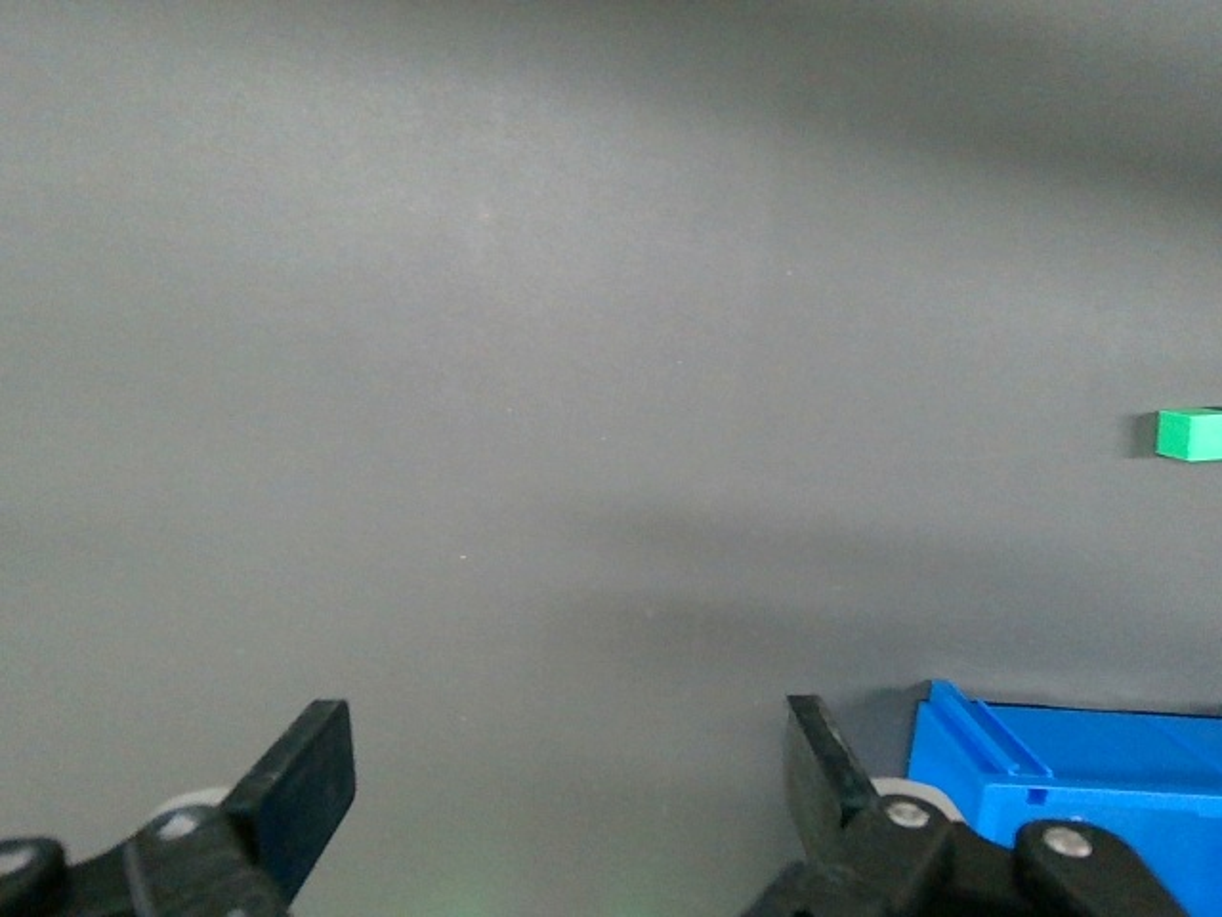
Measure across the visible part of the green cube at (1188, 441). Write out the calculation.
Physical size: about 3.9 cm
Opposite edges: (1188, 409), (1188, 461)
Size in the image = 461 - 409 = 52 px
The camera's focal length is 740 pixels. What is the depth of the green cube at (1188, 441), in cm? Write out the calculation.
Distance from the camera = focal length * physical size / size in the image = 740 * 3.9 / 52 = 55.5 cm
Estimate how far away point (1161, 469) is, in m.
0.592
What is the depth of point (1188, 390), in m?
0.578
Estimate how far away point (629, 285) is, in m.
0.562
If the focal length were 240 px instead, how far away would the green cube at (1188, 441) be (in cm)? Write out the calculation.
Distance from the camera = focal length * physical size / size in the image = 240 * 3.9 / 52 = 18.0 cm
